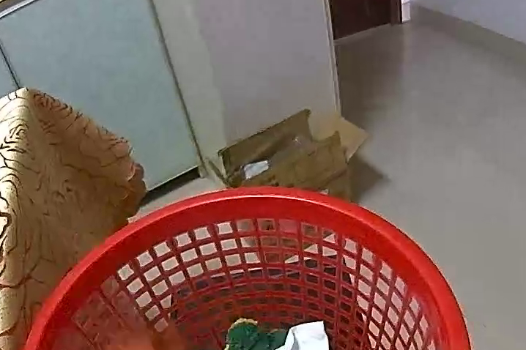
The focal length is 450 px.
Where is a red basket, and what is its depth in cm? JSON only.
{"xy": [274, 256], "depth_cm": 26.9}
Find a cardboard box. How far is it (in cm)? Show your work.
Position in the image: (307, 150)
Opposite edges: (232, 144), (351, 157)
Size in pixels = sqrt((351 - 232)**2 + (157 - 144)**2) = 120 px
True size ~ 27.4 cm
Depth = focal length * true size / size in pixels = 450 * 27.4 / 120 = 102.8 cm
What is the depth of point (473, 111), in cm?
141.7
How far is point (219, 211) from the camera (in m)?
0.252
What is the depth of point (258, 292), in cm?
28.5
